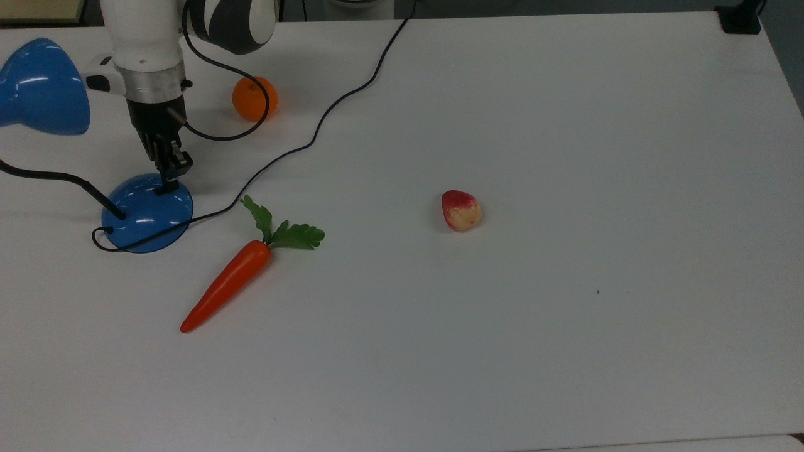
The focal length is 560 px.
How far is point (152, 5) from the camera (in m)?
0.667
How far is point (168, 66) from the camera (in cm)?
72.6
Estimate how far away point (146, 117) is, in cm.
76.8
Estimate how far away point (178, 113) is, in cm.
78.9
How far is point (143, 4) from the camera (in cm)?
66.0
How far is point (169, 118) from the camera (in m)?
0.779
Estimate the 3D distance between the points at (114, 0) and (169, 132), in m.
0.192
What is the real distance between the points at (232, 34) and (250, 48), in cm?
3.7
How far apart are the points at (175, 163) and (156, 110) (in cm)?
8.3
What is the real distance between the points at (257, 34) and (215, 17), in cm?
5.4
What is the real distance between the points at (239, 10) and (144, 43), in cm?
12.3
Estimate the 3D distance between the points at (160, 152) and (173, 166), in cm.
3.3
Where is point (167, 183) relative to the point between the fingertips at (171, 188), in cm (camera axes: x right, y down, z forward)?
0.2, -0.6, -2.2
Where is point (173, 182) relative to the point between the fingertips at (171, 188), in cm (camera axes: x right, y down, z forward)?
1.2, -0.7, -2.4
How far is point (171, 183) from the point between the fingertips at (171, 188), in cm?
2.8
